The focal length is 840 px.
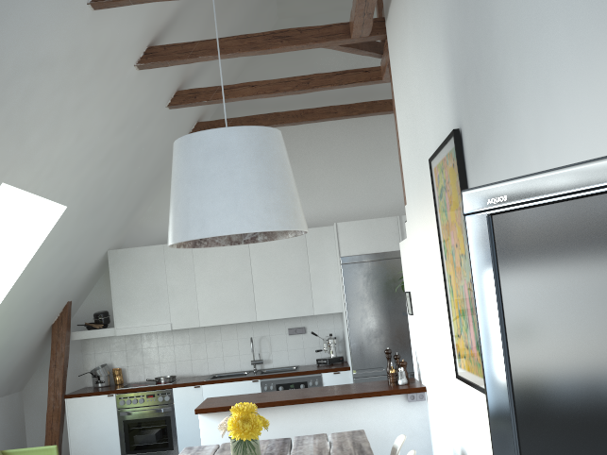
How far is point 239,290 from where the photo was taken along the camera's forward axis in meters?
8.71

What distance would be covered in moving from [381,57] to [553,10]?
4584 mm

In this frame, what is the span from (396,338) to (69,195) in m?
3.53

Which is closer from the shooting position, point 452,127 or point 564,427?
point 564,427

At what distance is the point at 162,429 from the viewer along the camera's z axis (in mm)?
8311

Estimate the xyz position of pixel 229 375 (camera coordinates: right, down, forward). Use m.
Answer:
(-0.80, 1.61, 9.03)

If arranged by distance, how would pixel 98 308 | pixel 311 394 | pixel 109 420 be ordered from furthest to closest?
pixel 98 308
pixel 109 420
pixel 311 394

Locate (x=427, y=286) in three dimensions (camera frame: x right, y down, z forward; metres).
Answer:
(0.79, 0.38, 5.42)

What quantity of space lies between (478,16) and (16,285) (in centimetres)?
486

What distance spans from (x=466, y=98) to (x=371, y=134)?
18.8 ft

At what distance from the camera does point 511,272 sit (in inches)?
35.9

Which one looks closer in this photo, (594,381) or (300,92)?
(594,381)

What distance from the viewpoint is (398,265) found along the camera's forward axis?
27.5 feet

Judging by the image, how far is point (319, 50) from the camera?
30.8 ft

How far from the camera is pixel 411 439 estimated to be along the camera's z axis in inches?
238

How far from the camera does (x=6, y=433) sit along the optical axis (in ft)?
27.8

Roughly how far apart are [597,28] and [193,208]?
2.21m

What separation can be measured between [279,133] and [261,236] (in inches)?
24.7

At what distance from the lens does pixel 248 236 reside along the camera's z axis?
175 inches

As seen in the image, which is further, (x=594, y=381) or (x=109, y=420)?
(x=109, y=420)

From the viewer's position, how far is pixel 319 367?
8597 millimetres

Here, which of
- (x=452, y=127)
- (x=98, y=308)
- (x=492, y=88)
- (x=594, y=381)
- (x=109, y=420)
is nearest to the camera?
(x=594, y=381)

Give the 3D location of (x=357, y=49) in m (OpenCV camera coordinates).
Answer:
(0.41, -1.38, 6.57)
